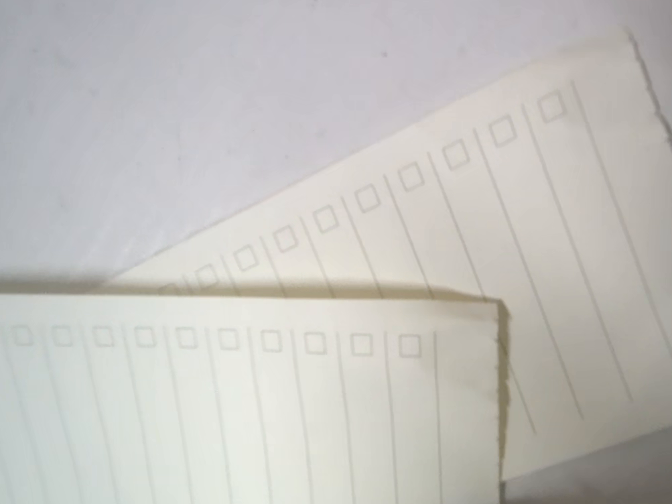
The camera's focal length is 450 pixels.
Please tell me the depth of the surface at <64, 440> as seen from the camera. (Unit: mm) Roughly is fine. Tell me briefly. 123 millimetres.
From this vantage point, how far off is the surface at <461, 291> (mm)? Roughly is fine. Tell me briefly. Its depth is about 82 millimetres.
i need the depth for the surface at <74, 243>
(Unit: mm) Roughly is fine. Tell me briefly. It's about 120 millimetres away.
If I'm looking through this camera, how far away is the surface at <414, 190> (mm)? Roughly is fine. Tell me briefly. 88 millimetres, roughly.
From the camera, how far is the surface at <483, 227> (mm)? Roughly is fine. Tell me briefly. Maybe 82 millimetres.
Report the depth value at the surface at <348, 352>. (Unit: mm) Roughly is fine. Tell me briefly. It's about 90 millimetres away.
